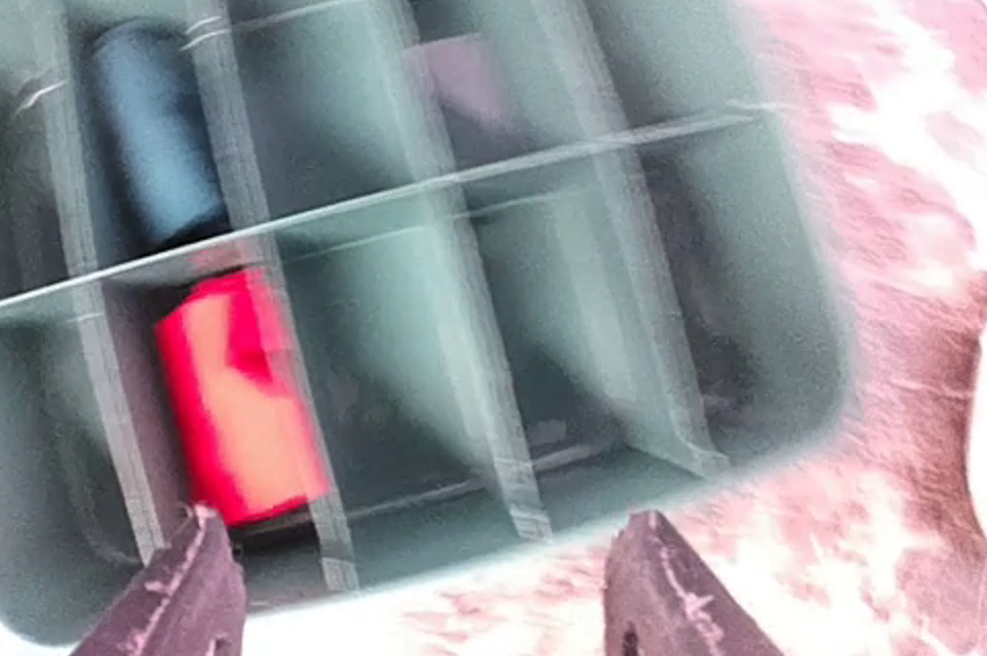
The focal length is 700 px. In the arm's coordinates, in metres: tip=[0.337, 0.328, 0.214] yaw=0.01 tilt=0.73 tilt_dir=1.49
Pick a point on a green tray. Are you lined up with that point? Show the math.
Green tray: pixel (563, 310)
Going straight down, the gripper lands at: (386, 433)
Error right in the picture ≈ 0.072 m
Error up in the picture ≈ 0.049 m
Picture right, in the arm's axes = (cos(yaw), sin(yaw)) = (cos(0.01), sin(0.01)) = (1.000, 0.010)
Picture up, in the arm's axes = (-sin(yaw), cos(yaw)) = (-0.010, 1.000)
Move = error right × picture right + error up × picture up = 0.072 × (1.000, 0.010) + 0.049 × (-0.010, 1.000) = (0.072, 0.050) m
Goal = tip + move = (0.337, 0.328) + (0.072, 0.050) = (0.409, 0.378) m
Length of the move = √(0.072² + 0.050²) = 0.088 m
Lined up (within 0.02 m)? 0.088 ≥ 0.02, so no
